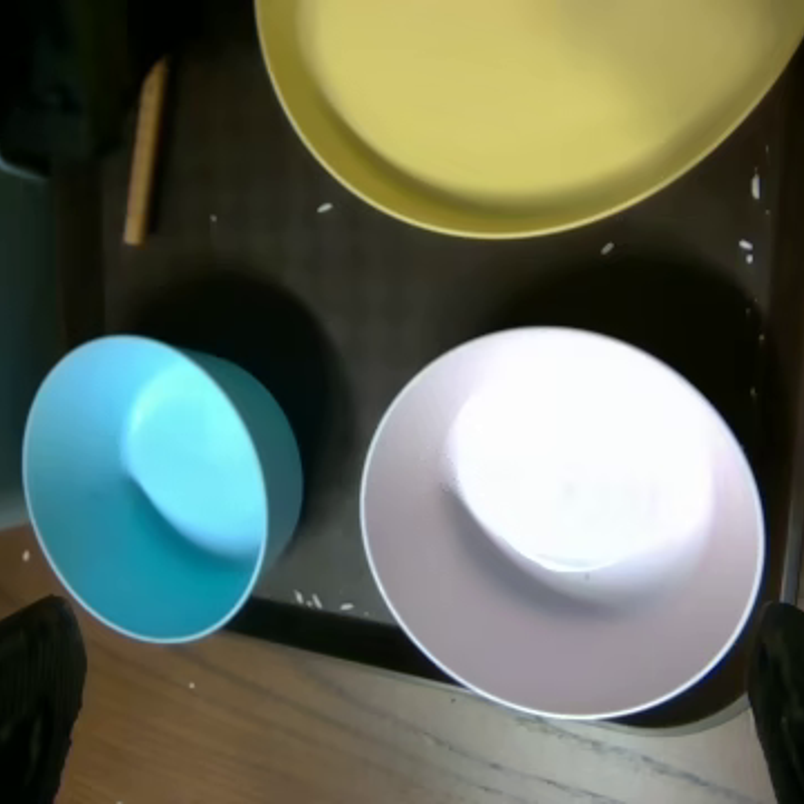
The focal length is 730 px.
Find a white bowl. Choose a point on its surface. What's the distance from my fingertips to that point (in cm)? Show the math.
Where the fingertips would meet: at (404, 665), depth ≈ 9.5 cm
White bowl: at (563, 528), depth ≈ 25.6 cm
Ahead = object depth − fingertip depth = 25.6 − 9.5 = 16.1 cm
Right of the fingertips ≈ 5.6 cm
Down from the fingertips ≈ 1.1 cm
Distance = √(ahead² + right² + down²) = √(16.1² + 5.6² + 1.1²) = 17.1 cm
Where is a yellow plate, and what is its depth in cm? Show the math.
Pixel: (505, 115)
Edges: (291, 119), (742, 119)
Size in pixels = 742 − 291 = 451 px
Real size ≈ 14.9 cm
Distance from the camera = focal length × real size / size in pixels = 730 × 14.9 / 451 = 24.1 cm
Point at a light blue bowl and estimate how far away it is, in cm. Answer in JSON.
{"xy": [161, 476], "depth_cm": 32.7}
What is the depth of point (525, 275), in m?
0.253
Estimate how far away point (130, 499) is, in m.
0.327
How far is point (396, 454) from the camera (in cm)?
24.0
